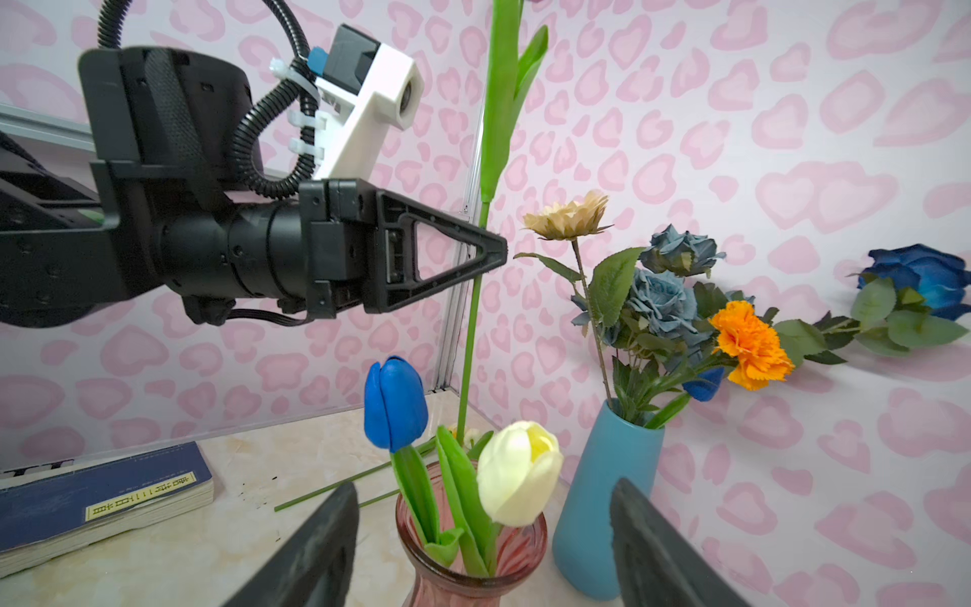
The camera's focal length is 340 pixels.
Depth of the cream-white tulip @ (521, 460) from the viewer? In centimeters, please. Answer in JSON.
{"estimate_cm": 12.7}
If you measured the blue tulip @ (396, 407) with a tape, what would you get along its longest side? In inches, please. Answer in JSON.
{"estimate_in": 1.7}
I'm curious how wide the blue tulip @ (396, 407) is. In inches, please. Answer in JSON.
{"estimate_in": 1.1}
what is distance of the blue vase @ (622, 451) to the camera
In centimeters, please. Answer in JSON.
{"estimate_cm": 38.5}
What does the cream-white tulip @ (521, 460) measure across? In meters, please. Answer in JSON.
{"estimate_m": 0.031}
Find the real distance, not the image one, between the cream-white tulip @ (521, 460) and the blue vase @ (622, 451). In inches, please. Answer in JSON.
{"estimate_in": 12.3}
